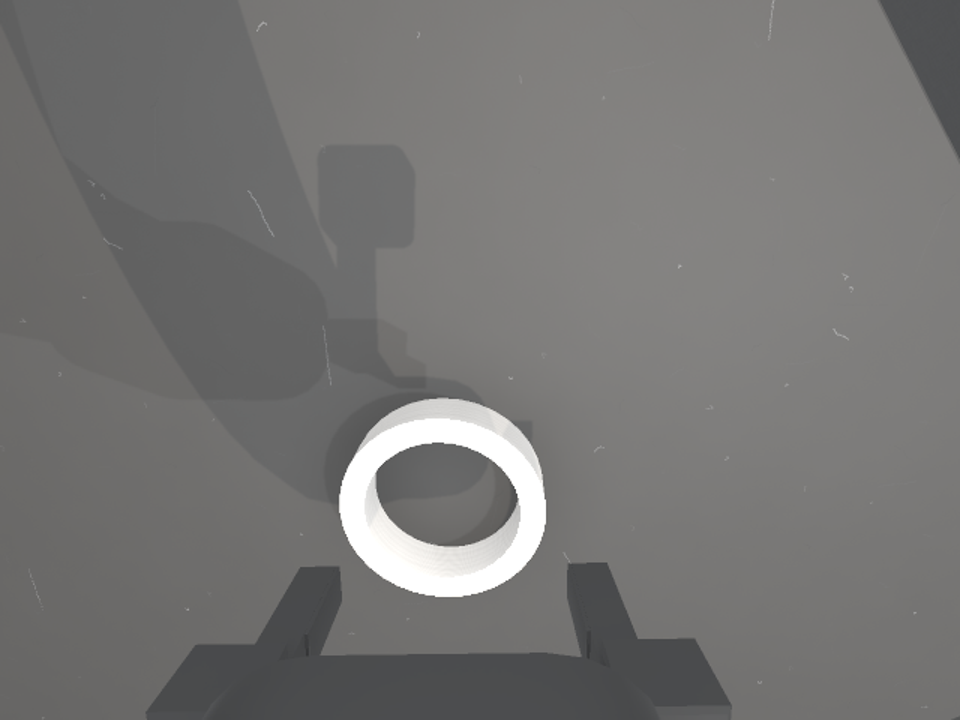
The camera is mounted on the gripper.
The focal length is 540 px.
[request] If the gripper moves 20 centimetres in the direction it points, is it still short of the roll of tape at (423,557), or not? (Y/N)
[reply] N
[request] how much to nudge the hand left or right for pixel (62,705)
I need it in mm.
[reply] left: 263 millimetres
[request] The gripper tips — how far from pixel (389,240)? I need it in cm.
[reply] 15.1 centimetres
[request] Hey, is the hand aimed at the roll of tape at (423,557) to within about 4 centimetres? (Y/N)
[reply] N
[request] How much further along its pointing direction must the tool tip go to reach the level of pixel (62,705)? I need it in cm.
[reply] 15.9 centimetres
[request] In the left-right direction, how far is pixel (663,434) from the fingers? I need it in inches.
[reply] right: 3.9 inches
